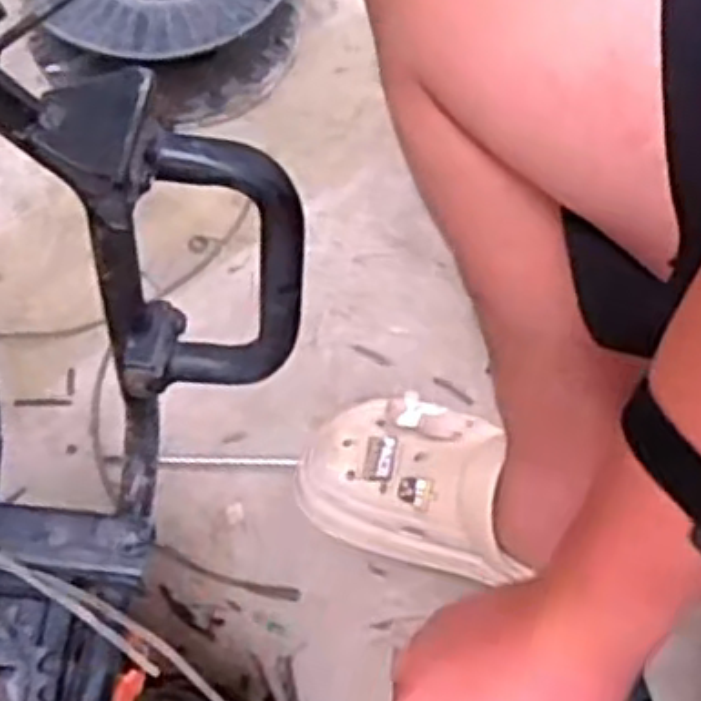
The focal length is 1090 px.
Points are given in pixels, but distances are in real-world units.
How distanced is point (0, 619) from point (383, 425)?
0.35m

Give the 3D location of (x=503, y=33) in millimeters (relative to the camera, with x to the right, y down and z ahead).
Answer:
(66, -136, 457)

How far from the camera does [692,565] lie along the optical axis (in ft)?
1.35

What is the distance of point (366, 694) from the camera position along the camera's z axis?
0.83 m

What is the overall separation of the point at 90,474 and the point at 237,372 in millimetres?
422

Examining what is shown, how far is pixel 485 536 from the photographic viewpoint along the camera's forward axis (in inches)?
29.76

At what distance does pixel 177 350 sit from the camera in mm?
504

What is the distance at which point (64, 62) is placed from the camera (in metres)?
1.04

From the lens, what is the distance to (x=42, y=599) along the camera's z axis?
1.790 feet

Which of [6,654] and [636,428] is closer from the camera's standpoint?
[636,428]

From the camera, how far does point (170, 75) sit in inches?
40.25

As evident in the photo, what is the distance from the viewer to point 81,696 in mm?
539

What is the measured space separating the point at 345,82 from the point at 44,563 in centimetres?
67.6

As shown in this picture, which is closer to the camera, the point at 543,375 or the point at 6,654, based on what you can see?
the point at 6,654

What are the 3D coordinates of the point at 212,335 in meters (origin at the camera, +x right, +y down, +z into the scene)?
(-0.124, -0.014, 0.979)

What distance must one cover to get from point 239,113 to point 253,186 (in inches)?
25.97

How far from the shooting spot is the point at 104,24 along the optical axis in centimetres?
95.5

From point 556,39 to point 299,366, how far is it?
517 mm

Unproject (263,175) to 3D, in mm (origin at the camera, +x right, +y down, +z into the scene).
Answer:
(-33, -66, 408)

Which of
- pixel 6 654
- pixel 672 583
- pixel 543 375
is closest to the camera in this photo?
pixel 672 583

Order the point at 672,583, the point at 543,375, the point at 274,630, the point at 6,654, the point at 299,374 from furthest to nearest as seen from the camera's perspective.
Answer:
the point at 299,374
the point at 274,630
the point at 543,375
the point at 6,654
the point at 672,583

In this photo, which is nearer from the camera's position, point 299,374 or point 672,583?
point 672,583

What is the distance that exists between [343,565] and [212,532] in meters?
0.10
